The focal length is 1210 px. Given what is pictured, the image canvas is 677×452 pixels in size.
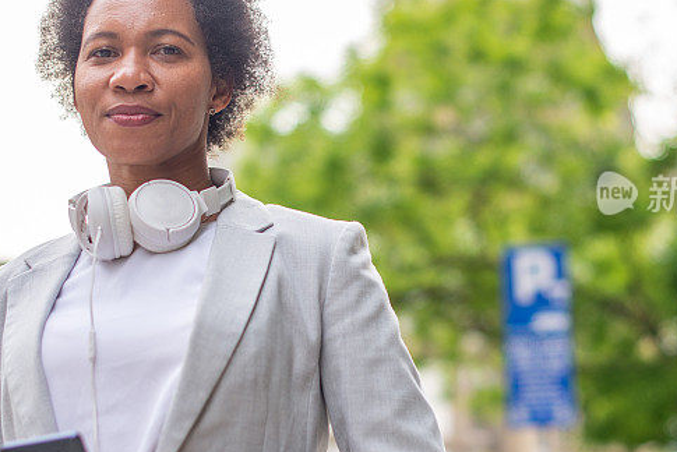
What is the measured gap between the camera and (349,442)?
1340 mm

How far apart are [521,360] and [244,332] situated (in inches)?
295

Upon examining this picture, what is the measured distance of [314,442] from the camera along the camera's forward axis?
1389mm

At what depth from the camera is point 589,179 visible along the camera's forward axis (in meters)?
13.1

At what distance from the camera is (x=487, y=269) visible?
13514 millimetres

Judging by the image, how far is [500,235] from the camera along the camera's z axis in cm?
1340

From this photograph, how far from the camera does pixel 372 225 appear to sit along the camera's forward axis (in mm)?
13518

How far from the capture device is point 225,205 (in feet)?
4.92

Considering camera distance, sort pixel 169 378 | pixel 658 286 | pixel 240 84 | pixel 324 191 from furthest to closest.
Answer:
pixel 324 191
pixel 658 286
pixel 240 84
pixel 169 378

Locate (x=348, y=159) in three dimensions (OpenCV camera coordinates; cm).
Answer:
(11, -77, 1405)

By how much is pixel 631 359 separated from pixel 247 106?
36.2 feet

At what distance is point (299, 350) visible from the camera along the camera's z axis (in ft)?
4.48

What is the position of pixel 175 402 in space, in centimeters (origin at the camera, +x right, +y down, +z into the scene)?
(-17, 19, 128)

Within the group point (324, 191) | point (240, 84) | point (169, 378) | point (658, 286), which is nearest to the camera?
point (169, 378)

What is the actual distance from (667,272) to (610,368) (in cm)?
152

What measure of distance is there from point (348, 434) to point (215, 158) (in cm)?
58

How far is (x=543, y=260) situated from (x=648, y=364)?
3.88 meters

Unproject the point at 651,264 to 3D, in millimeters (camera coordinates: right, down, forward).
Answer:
(3012, 369, 11641)

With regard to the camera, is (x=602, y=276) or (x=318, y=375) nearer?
(x=318, y=375)

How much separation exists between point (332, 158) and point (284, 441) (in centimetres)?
1255

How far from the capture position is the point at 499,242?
1337cm

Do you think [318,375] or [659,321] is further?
[659,321]

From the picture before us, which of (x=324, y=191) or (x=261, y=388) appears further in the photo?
(x=324, y=191)
